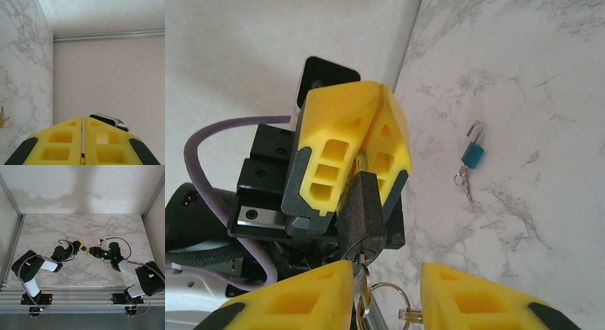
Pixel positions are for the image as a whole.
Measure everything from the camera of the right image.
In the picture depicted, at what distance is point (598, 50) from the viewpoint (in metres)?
0.211

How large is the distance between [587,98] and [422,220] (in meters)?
0.243

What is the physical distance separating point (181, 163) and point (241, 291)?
512mm

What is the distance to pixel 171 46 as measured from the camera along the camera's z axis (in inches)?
22.85

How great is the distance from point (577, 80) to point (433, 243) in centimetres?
23.0

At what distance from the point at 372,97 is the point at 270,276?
0.508ft

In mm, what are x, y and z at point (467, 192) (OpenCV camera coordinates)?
(93, 32, 310)

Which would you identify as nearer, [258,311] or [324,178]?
[258,311]

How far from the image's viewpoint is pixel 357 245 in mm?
95

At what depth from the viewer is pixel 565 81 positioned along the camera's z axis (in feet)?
0.758

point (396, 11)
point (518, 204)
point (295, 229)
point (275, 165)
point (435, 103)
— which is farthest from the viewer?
point (396, 11)

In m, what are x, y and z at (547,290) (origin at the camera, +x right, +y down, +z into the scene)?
(0.117, 0.091, 0.197)

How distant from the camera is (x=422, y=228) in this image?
0.383m

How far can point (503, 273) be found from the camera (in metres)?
0.237

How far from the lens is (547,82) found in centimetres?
24.9

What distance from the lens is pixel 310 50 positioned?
0.672 m

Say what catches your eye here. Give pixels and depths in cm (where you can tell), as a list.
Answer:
- small blue padlock (473, 154): 30.5 cm
- dark padlock (364, 208): 9.7 cm
- key ring (396, 299)

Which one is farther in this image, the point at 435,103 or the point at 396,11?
the point at 396,11
